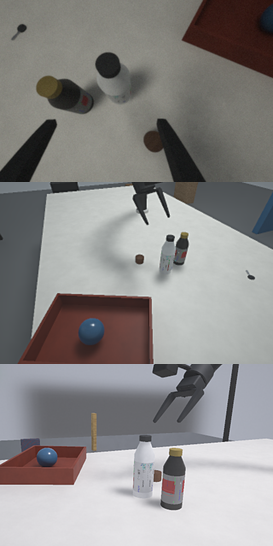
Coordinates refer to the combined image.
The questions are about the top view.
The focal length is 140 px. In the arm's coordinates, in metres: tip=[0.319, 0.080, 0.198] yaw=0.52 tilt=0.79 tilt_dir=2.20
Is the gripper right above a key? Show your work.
Key: pixel (19, 30)
Spot straight below the gripper: (123, 124)
Gap right in the image: about -0.285 m
Gap up in the image: about 0.254 m
Image right, in the arm's axes = (cos(yaw), sin(yaw)) = (cos(0.52), sin(0.52)) = (0.868, 0.497)
Image up, in the arm's axes = (-sin(yaw), cos(yaw)) = (-0.497, 0.868)
Move = gap right * image right + gap up * image up = -0.285 * (0.868, 0.497) + 0.254 * (-0.497, 0.868) = (-0.374, 0.079) m
Target = tip + move = (0.319, 0.080) + (-0.374, 0.079) = (-0.055, 0.159) m
Length of the move = sqrt((-0.374)^2 + 0.079^2) = 0.382 m
Lined up (within 0.02 m)? 0.382 >= 0.02, so no
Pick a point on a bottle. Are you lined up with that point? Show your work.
Bottle: pixel (113, 83)
Spot straight below the gripper: (123, 124)
Gap right in the image: about -0.004 m
Gap up in the image: about 0.053 m
Image right, in the arm's axes = (cos(yaw), sin(yaw)) = (cos(0.52), sin(0.52)) = (0.868, 0.497)
Image up, in the arm's axes = (-sin(yaw), cos(yaw)) = (-0.497, 0.868)
Move = gap right * image right + gap up * image up = -0.004 * (0.868, 0.497) + 0.053 * (-0.497, 0.868) = (-0.030, 0.044) m
Target = tip + move = (0.319, 0.080) + (-0.030, 0.044) = (0.289, 0.124) m
Length of the move = sqrt((-0.030)^2 + 0.044^2) = 0.053 m
Lined up (within 0.02 m)? 0.053 >= 0.02, so no
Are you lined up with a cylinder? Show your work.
Cylinder: pixel (153, 141)
Spot straight below the gripper: (123, 124)
Gap right in the image: about 0.057 m
Gap up in the image: about -0.031 m
Image right, in the arm's axes = (cos(yaw), sin(yaw)) = (cos(0.52), sin(0.52)) = (0.868, 0.497)
Image up, in the arm's axes = (-sin(yaw), cos(yaw)) = (-0.497, 0.868)
Move = gap right * image right + gap up * image up = 0.057 * (0.868, 0.497) + (-0.031) * (-0.497, 0.868) = (0.065, 0.001) m
Target = tip + move = (0.319, 0.080) + (0.065, 0.001) = (0.384, 0.081) m
Length of the move = sqrt(0.065^2 + 0.001^2) = 0.065 m
Lined up (within 0.02 m)? 0.065 >= 0.02, so no
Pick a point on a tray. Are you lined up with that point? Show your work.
Tray: pixel (241, 21)
Spot straight below the gripper: (123, 124)
Gap right in the image: about 0.286 m
Gap up in the image: about 0.243 m
Image right, in the arm's axes = (cos(yaw), sin(yaw)) = (cos(0.52), sin(0.52)) = (0.868, 0.497)
Image up, in the arm's axes = (-sin(yaw), cos(yaw)) = (-0.497, 0.868)
Move = gap right * image right + gap up * image up = 0.286 * (0.868, 0.497) + 0.243 * (-0.497, 0.868) = (0.127, 0.353) m
Target = tip + move = (0.319, 0.080) + (0.127, 0.353) = (0.446, 0.433) m
Length of the move = sqrt(0.127^2 + 0.353^2) = 0.375 m
Lined up (within 0.02 m)? 0.375 >= 0.02, so no
